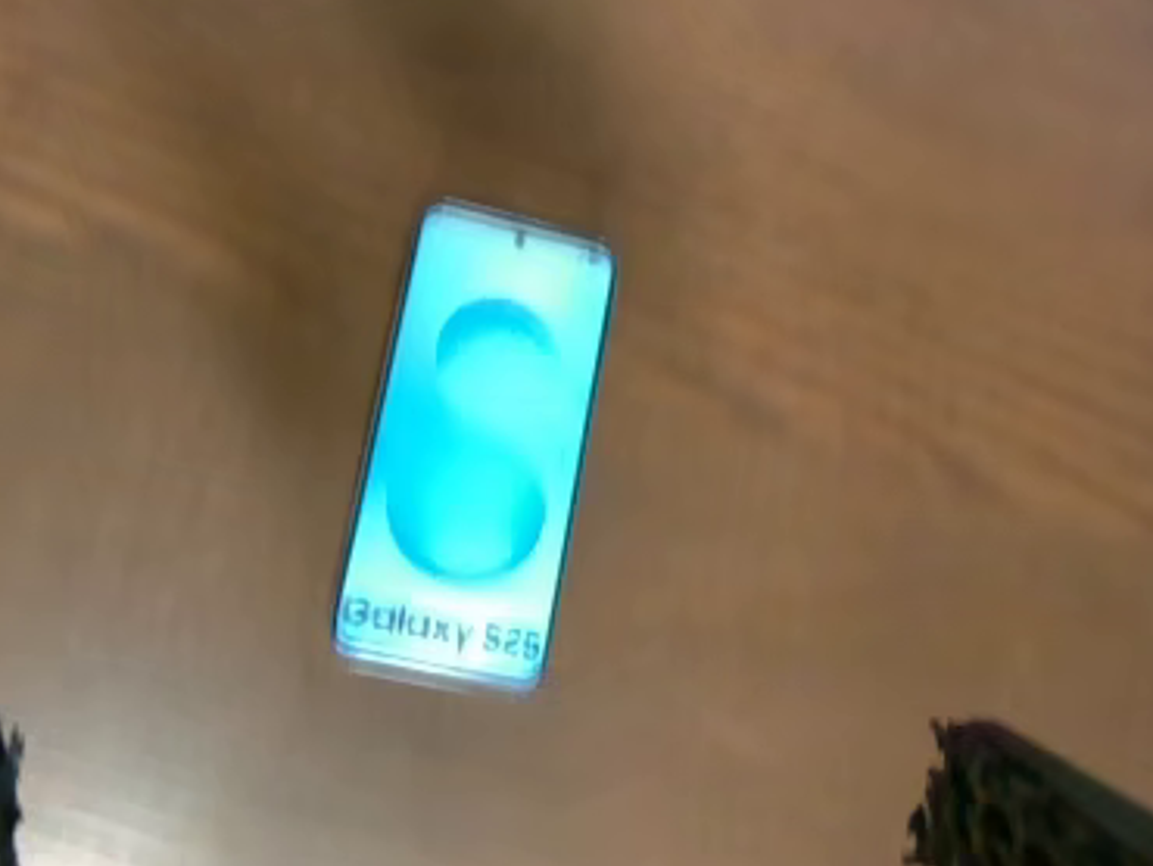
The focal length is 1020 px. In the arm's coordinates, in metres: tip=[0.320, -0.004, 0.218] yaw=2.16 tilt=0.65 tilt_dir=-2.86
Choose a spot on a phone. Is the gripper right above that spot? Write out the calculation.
Phone: pixel (506, 303)
Going straight down, the gripper lands at: (300, 636)
Gap right in the picture ≈ 0.062 m
Gap up in the picture ≈ 0.108 m
Picture right, in the arm's axes = (cos(yaw), sin(yaw)) = (cos(2.16), sin(2.16)) = (-0.556, 0.831)
Picture up, in the arm's axes = (-sin(yaw), cos(yaw)) = (-0.831, -0.556)
Move = gap right * picture right + gap up * picture up = 0.062 * (-0.556, 0.831) + 0.108 * (-0.831, -0.556) = (-0.124, -0.009) m
Goal = tip + move = (0.320, -0.004) + (-0.124, -0.009) = (0.196, -0.013) m
Length of the move = sqrt((-0.124)^2 + (-0.009)^2) = 0.124 m
Lined up (within 0.02 m)? 0.124 >= 0.02, so no
